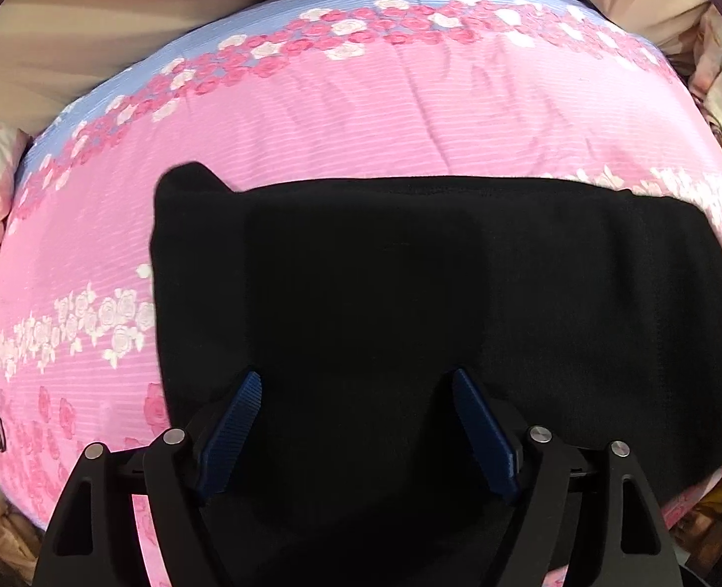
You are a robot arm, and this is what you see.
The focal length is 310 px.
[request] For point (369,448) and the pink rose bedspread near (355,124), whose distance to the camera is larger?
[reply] The pink rose bedspread near (355,124).
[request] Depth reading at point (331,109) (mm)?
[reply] 198 mm.
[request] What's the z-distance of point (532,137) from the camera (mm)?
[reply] 177 mm.
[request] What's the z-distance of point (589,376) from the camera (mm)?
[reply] 117 mm.
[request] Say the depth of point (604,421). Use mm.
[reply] 109 mm.
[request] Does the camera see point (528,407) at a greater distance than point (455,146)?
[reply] Nope.
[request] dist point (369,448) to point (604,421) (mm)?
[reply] 121 mm.
